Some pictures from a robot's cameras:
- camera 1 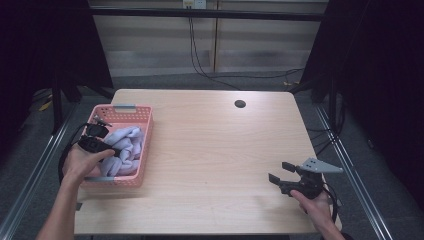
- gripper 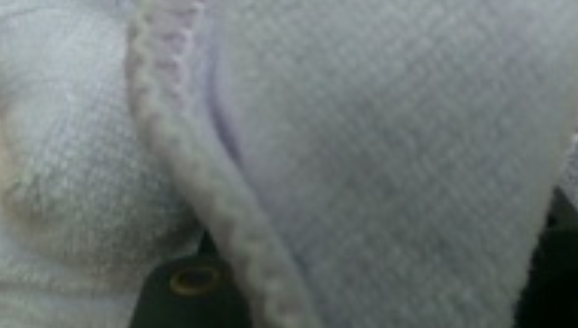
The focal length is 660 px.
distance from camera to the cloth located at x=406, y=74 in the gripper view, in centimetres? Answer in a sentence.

It's 6.4 centimeters away.

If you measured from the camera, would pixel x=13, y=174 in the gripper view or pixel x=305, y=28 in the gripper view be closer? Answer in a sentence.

It's pixel x=305, y=28 in the gripper view.

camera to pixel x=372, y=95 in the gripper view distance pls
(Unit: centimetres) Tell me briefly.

Maybe 6.5 centimeters.

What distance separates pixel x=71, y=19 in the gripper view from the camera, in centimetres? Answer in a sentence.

It's about 8.8 centimeters away.

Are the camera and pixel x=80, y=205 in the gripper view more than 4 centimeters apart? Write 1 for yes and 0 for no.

1

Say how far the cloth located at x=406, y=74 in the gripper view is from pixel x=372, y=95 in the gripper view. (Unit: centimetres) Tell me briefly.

Straight line: 0.4 centimeters.

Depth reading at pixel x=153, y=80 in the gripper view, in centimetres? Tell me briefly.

Maybe 7.4 centimeters.

